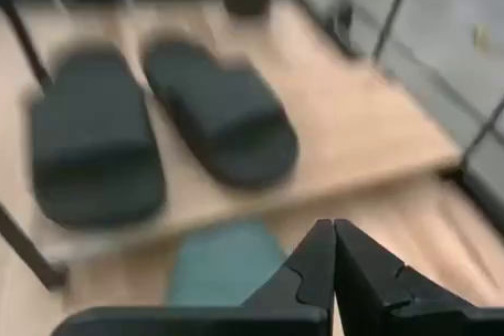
- true width of the black slide at (x=222, y=106): 0.089 metres
